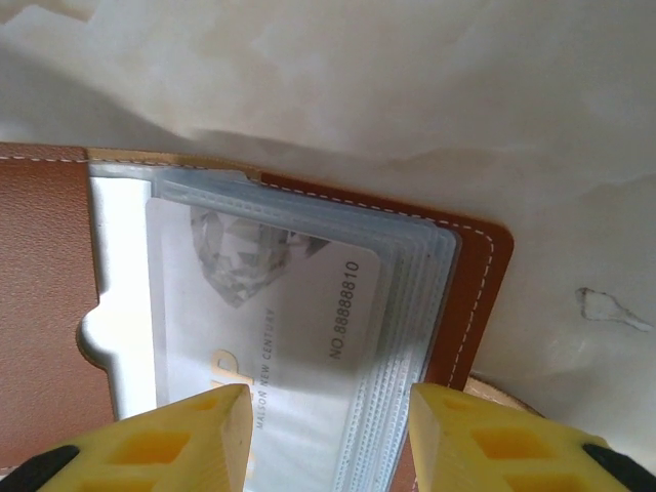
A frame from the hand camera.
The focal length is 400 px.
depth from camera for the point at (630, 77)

7.1 centimetres

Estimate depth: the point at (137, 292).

10.4 centimetres

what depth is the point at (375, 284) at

8.7 centimetres

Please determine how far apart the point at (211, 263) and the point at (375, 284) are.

3.8 centimetres

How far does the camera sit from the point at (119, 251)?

10.1 centimetres

